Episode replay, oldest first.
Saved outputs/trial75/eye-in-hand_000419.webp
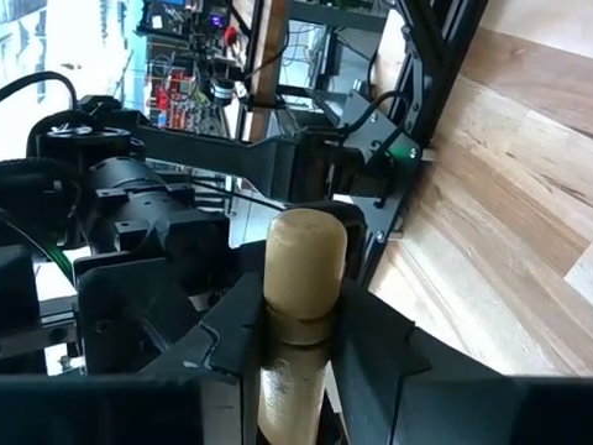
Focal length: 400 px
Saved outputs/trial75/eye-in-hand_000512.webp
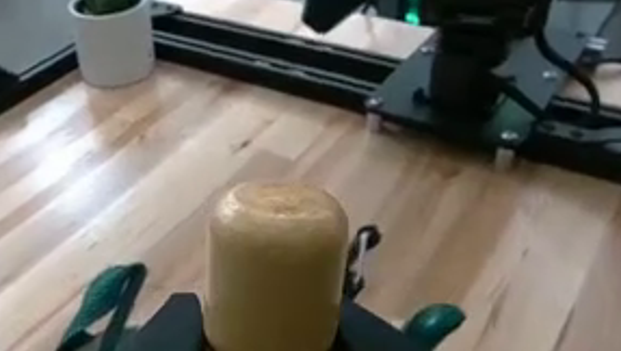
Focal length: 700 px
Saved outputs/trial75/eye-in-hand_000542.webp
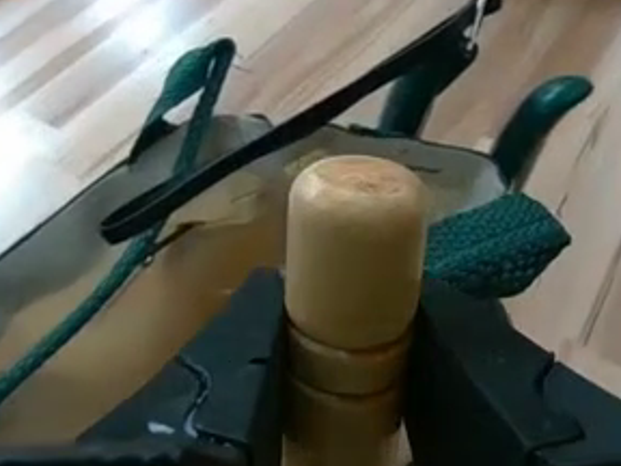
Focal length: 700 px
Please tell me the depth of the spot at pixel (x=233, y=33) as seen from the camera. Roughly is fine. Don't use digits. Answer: forty-nine centimetres
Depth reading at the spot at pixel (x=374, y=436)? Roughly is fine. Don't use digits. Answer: ten centimetres
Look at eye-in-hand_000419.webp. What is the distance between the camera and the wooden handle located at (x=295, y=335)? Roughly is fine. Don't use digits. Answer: nine centimetres
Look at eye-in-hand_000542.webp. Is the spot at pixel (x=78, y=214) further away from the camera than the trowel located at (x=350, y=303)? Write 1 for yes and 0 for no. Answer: 1
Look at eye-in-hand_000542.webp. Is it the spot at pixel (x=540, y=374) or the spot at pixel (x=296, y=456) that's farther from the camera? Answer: the spot at pixel (x=296, y=456)
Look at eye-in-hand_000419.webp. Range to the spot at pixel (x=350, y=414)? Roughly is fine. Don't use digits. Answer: eight centimetres
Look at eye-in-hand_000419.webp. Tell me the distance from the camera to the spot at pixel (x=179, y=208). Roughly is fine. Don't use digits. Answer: nineteen centimetres
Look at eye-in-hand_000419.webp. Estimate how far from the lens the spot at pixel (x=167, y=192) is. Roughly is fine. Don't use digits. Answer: twenty-one centimetres
